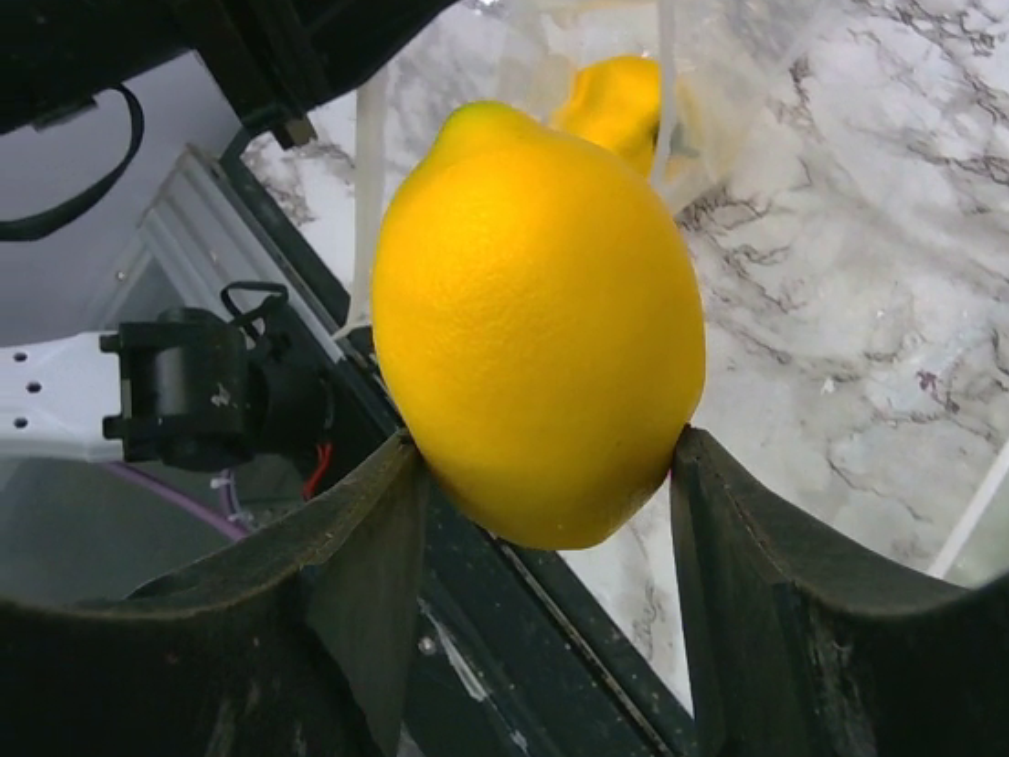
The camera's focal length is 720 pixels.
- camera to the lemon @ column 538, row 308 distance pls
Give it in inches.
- Looks like 4.4 in.
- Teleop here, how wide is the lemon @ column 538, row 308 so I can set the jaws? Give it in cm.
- Roughly 6.3 cm.
